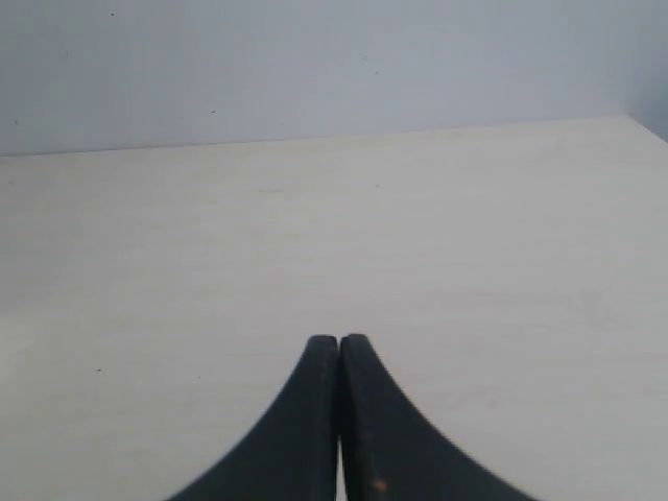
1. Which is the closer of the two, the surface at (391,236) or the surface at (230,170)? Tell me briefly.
The surface at (391,236) is the nearer one.
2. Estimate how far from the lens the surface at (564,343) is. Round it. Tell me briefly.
Maybe 0.36 metres.
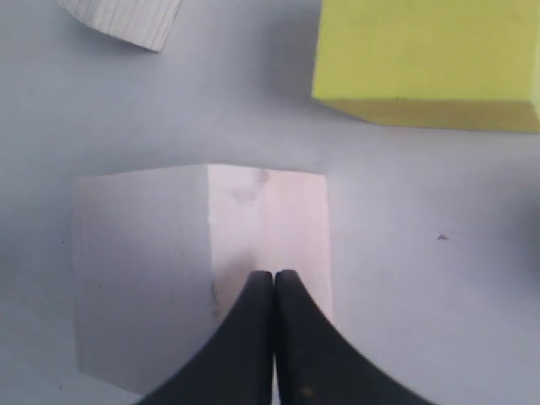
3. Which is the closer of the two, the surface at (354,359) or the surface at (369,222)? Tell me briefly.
The surface at (354,359) is the nearer one.
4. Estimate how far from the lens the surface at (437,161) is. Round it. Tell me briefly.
Maybe 0.16 metres.
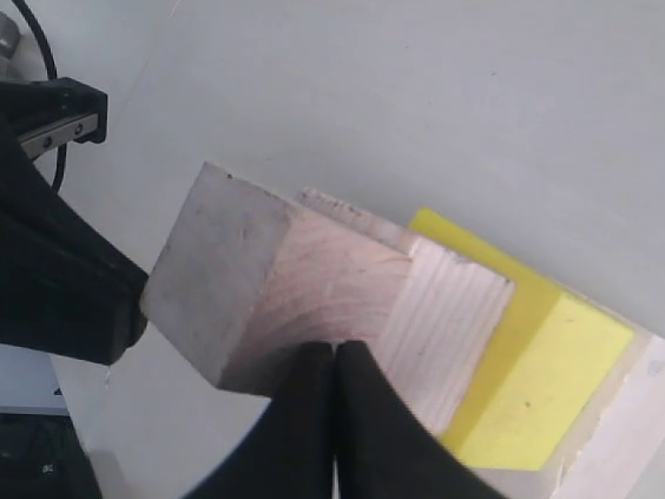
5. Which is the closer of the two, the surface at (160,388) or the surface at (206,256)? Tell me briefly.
The surface at (206,256) is the nearer one.
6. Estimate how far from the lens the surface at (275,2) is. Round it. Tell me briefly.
Maybe 0.58 metres.
